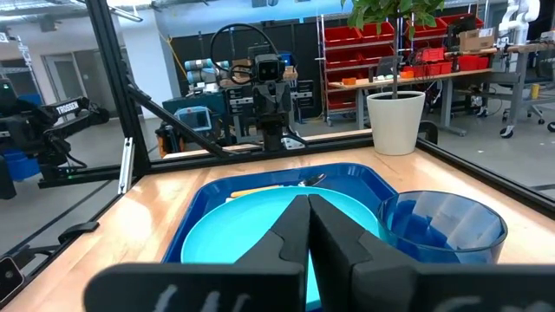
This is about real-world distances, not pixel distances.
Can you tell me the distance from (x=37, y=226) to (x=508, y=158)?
4.560m

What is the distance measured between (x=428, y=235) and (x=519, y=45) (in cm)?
372.2

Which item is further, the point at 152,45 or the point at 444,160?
the point at 152,45

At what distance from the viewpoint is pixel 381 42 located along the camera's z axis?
4.281m

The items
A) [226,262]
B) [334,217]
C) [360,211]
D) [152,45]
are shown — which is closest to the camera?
[334,217]

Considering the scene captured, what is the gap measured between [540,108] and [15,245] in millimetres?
5815

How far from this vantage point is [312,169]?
59.8 cm

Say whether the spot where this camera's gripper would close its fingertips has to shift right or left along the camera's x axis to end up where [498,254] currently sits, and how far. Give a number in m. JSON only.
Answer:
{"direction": "right", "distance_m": 0.140}

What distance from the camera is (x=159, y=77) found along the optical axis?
5.083 m

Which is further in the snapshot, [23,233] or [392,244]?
[23,233]

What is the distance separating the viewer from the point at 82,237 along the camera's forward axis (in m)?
0.488

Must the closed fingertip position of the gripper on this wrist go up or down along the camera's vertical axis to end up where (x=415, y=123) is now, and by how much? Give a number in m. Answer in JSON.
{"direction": "up", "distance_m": 0.096}

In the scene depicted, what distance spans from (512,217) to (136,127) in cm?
80.7

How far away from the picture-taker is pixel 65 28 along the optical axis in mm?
4668

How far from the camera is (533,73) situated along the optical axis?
10.436 ft

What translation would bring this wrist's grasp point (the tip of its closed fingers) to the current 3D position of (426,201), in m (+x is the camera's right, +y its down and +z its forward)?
(0.124, 0.022, 0.145)

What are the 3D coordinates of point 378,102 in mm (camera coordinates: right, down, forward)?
(227, -124, 639)

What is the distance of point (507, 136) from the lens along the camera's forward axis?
3132 mm

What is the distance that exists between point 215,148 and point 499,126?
4045 mm

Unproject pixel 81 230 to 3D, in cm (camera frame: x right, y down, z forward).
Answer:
(-35.8, 13.2, 50.2)

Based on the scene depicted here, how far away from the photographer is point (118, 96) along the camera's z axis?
2.317 feet

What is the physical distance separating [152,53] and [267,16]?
2.165m

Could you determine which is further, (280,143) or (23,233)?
(23,233)

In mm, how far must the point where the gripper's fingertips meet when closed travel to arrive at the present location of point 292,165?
588

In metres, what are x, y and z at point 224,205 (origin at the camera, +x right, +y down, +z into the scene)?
(-0.087, 0.077, 0.444)

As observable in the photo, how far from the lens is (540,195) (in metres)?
0.402

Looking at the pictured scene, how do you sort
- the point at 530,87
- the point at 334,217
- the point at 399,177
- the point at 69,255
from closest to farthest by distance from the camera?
the point at 334,217 < the point at 69,255 < the point at 399,177 < the point at 530,87
